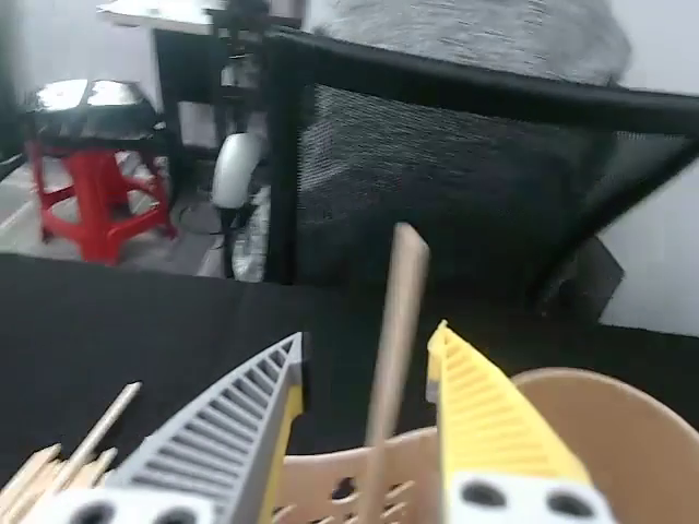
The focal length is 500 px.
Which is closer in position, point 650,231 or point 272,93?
point 272,93

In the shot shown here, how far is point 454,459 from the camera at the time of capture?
0.286ft

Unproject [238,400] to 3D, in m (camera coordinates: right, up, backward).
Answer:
(-0.021, -0.030, -0.103)

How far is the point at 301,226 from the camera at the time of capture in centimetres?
57.5

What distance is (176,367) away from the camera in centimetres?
39.1

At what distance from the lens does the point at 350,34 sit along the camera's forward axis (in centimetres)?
63.1

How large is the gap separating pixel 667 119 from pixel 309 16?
0.48 meters

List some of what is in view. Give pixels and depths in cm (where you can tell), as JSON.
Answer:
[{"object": "chopstick", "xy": [397, 296]}, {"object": "cups", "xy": [612, 438], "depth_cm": 18.4}]

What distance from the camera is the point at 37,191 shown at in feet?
4.93

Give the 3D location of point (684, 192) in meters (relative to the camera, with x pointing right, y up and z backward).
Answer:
(0.755, 0.140, -1.083)

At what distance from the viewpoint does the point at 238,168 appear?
81.3 cm

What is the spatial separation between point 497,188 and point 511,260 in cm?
14.9

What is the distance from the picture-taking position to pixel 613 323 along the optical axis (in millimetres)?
1279

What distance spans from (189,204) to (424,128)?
152.3 centimetres

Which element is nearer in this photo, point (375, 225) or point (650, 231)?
point (375, 225)

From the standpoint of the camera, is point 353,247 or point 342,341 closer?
point 342,341

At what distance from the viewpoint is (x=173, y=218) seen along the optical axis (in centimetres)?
175.5

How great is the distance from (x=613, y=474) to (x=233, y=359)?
0.29m
